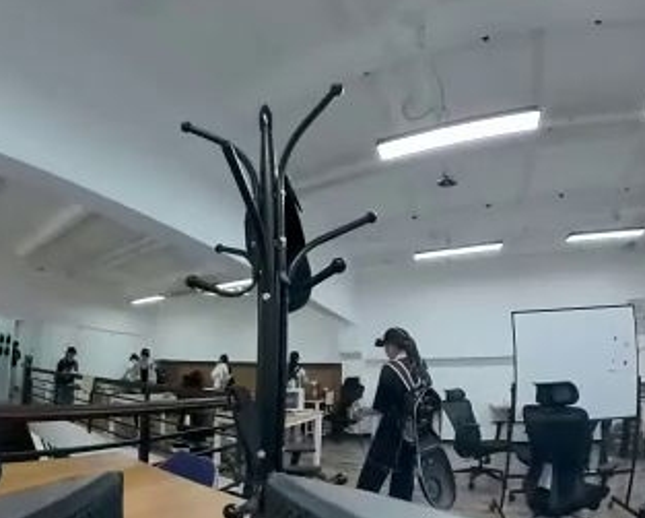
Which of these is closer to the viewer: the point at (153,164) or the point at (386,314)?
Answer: the point at (153,164)
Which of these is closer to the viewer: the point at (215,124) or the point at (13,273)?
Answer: the point at (215,124)
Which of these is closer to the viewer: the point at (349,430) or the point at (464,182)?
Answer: the point at (464,182)
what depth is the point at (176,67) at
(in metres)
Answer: 2.28 metres
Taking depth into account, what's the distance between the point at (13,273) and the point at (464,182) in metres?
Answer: 7.38 metres
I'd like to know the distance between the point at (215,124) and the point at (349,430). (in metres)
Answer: 5.09 metres
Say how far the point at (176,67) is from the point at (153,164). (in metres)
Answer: 1.04 metres
